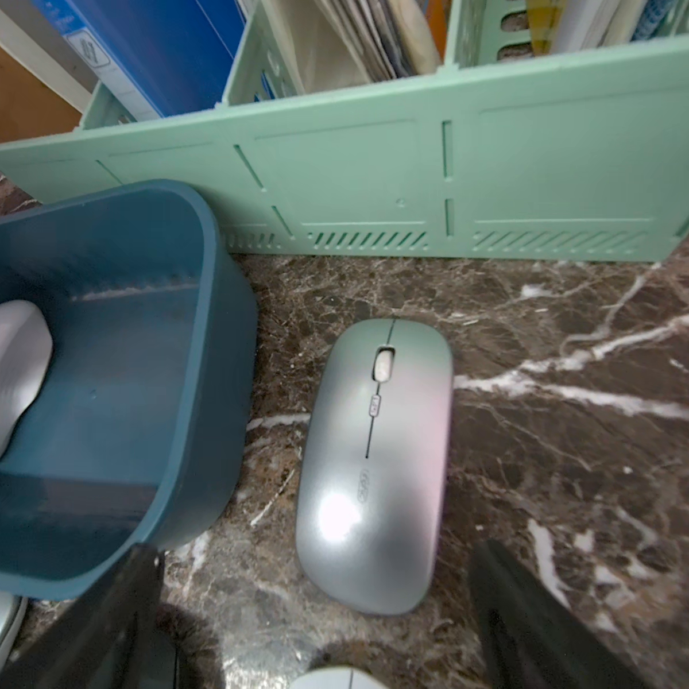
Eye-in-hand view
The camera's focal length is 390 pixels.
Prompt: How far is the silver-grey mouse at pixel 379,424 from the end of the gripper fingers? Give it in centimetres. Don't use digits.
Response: Seven centimetres.

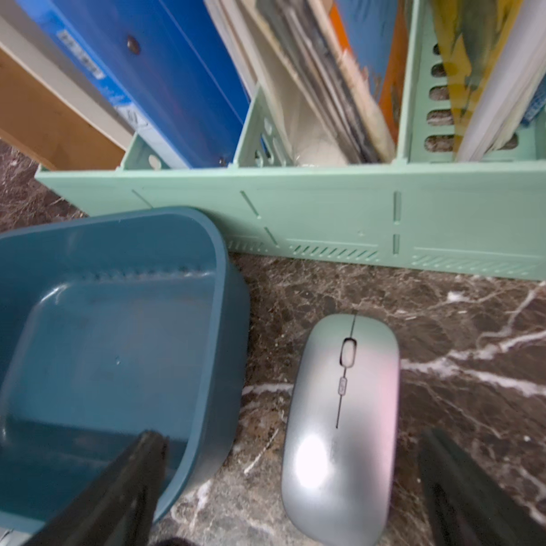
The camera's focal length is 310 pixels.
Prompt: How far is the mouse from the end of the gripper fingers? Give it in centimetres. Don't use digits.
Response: Seven centimetres.

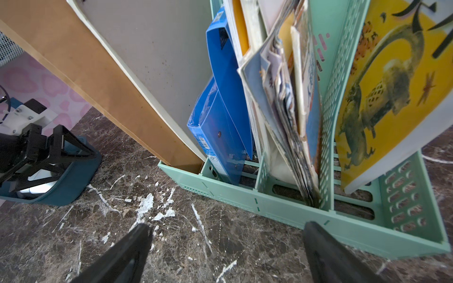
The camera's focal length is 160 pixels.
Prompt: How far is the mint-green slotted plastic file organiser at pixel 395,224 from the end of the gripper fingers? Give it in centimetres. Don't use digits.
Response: Twenty-three centimetres.

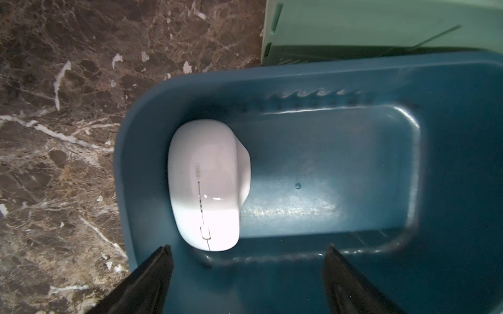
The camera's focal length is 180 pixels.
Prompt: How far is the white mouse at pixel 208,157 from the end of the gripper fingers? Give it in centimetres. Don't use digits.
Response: Seven centimetres.

